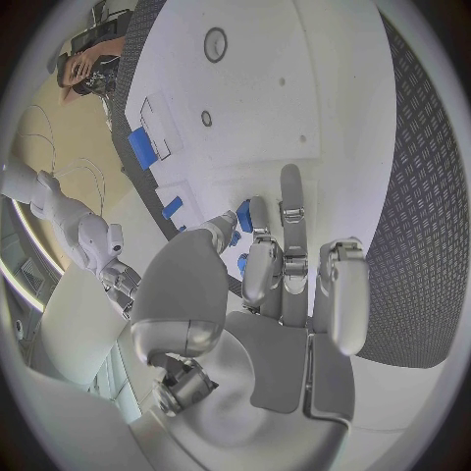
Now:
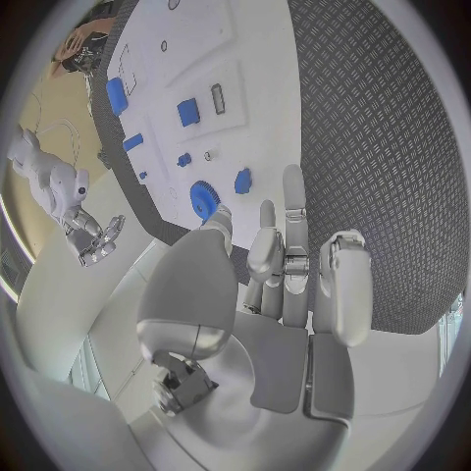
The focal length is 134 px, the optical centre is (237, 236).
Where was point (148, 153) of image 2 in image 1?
[189, 215]
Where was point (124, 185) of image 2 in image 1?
[155, 216]
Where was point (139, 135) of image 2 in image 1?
[178, 199]
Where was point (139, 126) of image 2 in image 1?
[177, 190]
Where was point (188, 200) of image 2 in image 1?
[233, 259]
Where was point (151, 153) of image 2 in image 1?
[193, 216]
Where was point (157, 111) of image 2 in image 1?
[199, 183]
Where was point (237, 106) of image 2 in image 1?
[308, 226]
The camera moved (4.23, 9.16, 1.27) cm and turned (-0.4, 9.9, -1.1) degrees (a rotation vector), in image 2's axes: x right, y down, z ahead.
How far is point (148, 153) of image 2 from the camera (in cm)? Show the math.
In image 1: (189, 215)
Lens distortion: too large to triangulate
Estimated depth ≈ 20.3 cm
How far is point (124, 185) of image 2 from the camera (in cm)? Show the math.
In image 1: (155, 216)
Lens distortion: too large to triangulate
Estimated depth ≈ 43.4 cm
